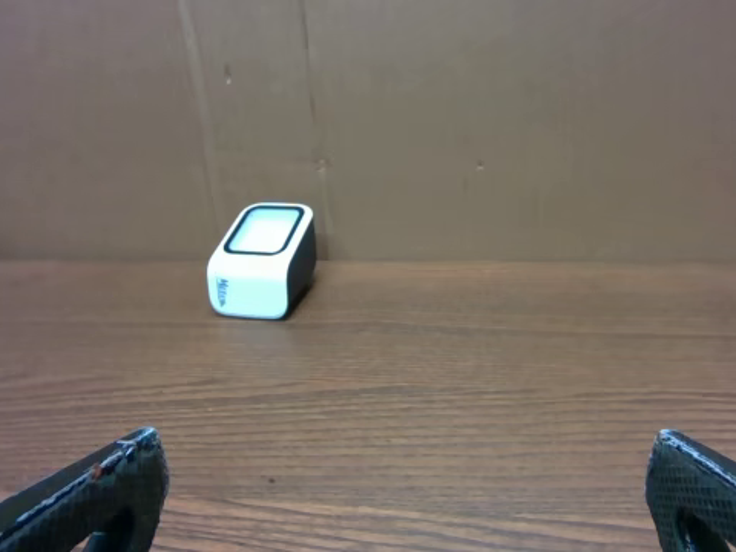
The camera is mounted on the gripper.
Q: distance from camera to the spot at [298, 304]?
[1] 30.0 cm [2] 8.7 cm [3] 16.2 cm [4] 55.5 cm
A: [4]
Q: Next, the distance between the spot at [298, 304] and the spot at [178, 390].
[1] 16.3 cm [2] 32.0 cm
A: [1]
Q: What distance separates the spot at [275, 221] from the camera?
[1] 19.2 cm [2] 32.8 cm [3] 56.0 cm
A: [3]
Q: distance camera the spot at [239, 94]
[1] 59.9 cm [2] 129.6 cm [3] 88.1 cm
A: [1]
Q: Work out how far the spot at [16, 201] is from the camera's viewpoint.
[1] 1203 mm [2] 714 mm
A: [2]
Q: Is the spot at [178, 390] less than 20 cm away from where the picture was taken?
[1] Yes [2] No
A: [2]
